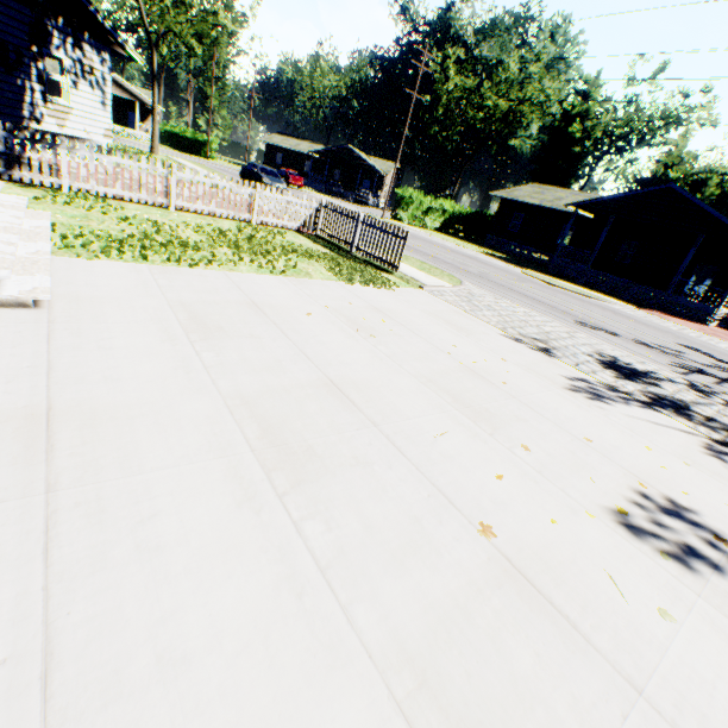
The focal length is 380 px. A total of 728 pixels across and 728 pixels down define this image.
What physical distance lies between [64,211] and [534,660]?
10784 mm

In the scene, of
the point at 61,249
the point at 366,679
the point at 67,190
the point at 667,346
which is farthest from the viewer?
the point at 667,346

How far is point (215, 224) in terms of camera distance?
11325 mm

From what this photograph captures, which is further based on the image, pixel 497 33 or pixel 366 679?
pixel 497 33

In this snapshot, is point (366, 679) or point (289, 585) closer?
point (366, 679)

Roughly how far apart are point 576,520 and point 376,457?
70.6 inches

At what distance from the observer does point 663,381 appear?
783cm

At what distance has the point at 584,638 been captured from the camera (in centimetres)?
229

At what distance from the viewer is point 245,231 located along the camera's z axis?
1152 cm

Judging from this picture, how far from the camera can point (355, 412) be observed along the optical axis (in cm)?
392

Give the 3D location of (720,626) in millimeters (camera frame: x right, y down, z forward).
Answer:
(2472, 1819, 2625)

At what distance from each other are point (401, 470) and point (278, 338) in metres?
2.65

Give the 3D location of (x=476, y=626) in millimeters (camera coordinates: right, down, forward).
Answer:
(647, 1508, 2185)

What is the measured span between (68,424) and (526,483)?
3.82 meters

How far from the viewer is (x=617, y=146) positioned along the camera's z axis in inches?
2073

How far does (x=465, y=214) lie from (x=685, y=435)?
3645 centimetres

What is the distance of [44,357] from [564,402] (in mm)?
6257

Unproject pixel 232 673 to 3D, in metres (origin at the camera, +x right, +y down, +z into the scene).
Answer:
(-0.59, 1.38, 1.70)

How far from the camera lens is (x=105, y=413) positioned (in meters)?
2.99

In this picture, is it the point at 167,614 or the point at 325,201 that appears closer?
the point at 167,614

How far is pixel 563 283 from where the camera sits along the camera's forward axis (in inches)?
841

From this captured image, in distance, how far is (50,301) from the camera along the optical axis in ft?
14.4

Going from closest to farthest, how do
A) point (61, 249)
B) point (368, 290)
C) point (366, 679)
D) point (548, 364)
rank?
point (366, 679)
point (61, 249)
point (548, 364)
point (368, 290)
